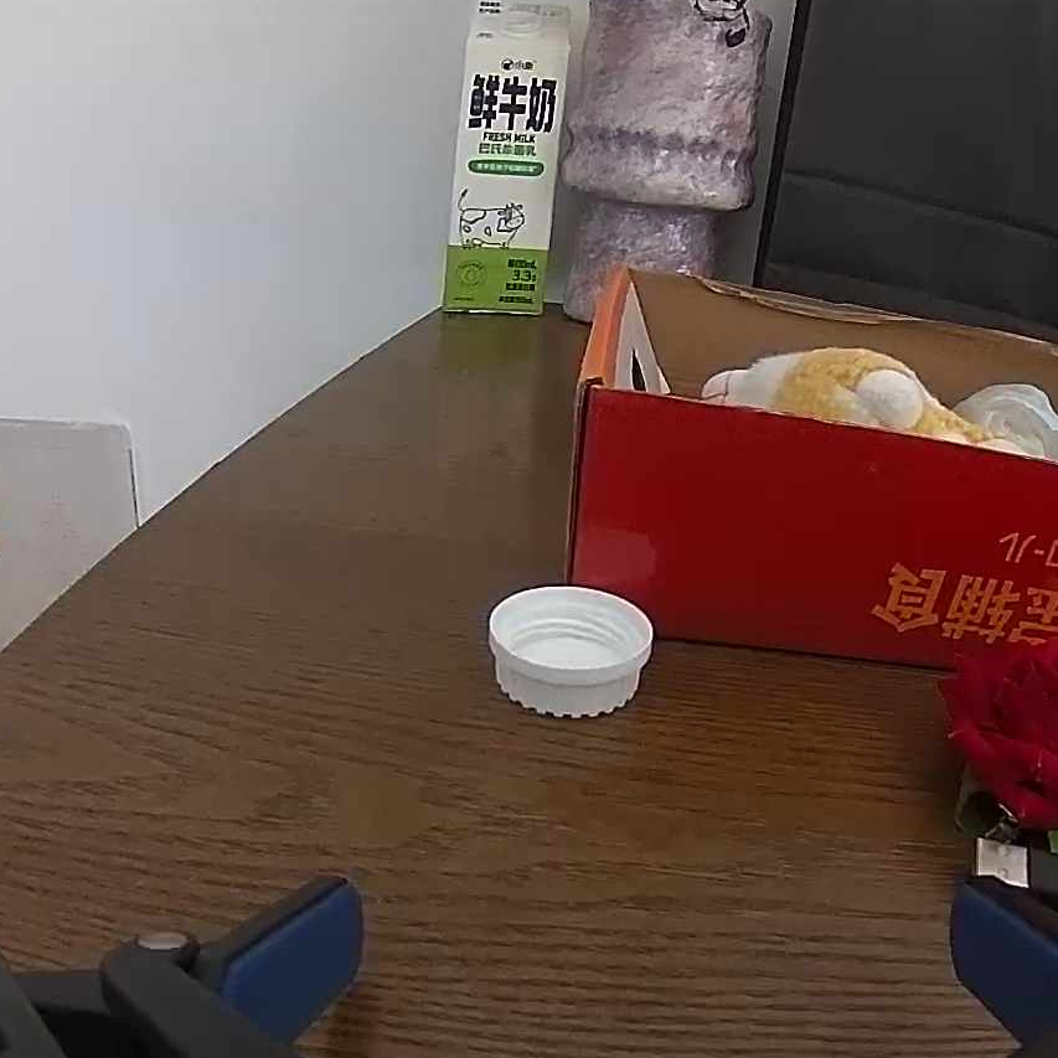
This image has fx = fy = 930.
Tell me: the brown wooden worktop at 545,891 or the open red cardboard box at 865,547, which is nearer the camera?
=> The brown wooden worktop
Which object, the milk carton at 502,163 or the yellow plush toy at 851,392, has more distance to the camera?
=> The milk carton
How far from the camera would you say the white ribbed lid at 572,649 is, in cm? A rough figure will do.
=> 23 cm
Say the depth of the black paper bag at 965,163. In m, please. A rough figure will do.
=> 0.54 m
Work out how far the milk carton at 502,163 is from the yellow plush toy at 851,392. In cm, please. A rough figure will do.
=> 42 cm
